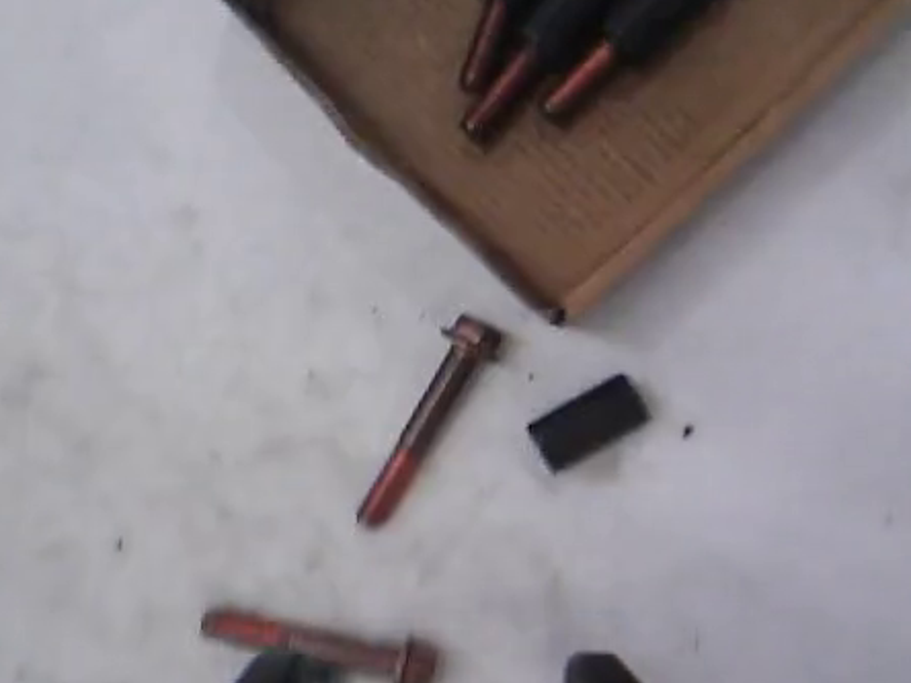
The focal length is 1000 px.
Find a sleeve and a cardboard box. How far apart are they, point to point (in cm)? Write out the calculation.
Sleeve: at (585, 423), depth ≈ 29.4 cm
Cardboard box: at (657, 171), depth ≈ 30.5 cm
Gap across the image ≈ 8.0 cm
Depth gap = 30.5 - 29.4 = 1.1 cm
Distance = sqrt(gap across the image^2 + depth gap^2) = sqrt(8.0^2 + 1.1^2) = 8.1 cm
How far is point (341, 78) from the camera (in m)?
0.315
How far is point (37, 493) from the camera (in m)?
0.326
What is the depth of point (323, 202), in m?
0.317
